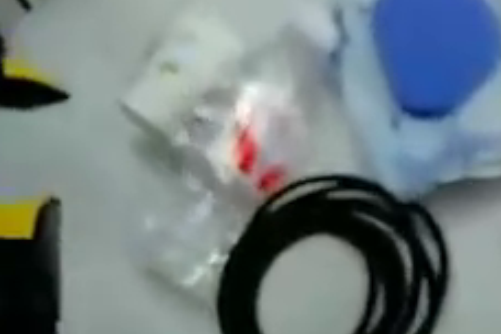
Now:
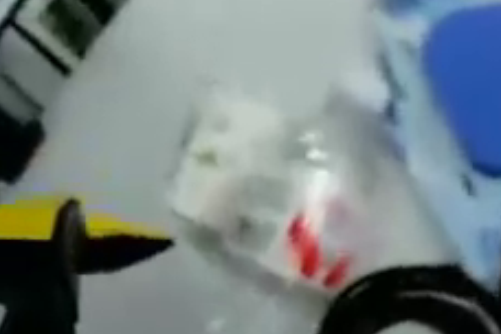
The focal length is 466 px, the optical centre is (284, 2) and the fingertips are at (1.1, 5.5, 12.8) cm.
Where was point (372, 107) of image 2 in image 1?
[322, 46]
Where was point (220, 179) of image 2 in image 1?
[179, 85]
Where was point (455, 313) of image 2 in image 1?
[369, 225]
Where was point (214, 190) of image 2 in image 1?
[172, 93]
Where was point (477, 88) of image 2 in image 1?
[416, 45]
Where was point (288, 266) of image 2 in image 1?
[229, 160]
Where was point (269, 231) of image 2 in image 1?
[216, 128]
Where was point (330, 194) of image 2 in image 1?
[274, 109]
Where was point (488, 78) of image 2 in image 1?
[428, 37]
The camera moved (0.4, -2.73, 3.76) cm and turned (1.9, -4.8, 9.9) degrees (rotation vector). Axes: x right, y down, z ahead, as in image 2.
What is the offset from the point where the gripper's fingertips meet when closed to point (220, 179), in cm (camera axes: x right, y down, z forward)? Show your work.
In image 1: (179, 85)
Lens distortion: too large to triangulate
Depth by eye: about 24.2 cm
Right of the camera: about -3.5 cm
Down from the camera: about 9.8 cm
Offset = (right, down, depth) - fingertips = (-3.5, 9.8, 24.2) - (1.1, 5.5, 12.8) = (-4.6, 4.3, 11.4) cm
Between the fingers? no
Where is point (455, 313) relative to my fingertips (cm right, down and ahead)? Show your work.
In image 1: (369, 225)
Lens distortion: too large to triangulate
Depth by eye: about 15.3 cm
Right of the camera: about 7.2 cm
Down from the camera: about 13.0 cm
Offset = (right, down, depth) - fingertips = (7.2, 13.0, 15.3) - (1.1, 5.5, 12.8) = (6.1, 7.5, 2.5) cm
Between the fingers? no
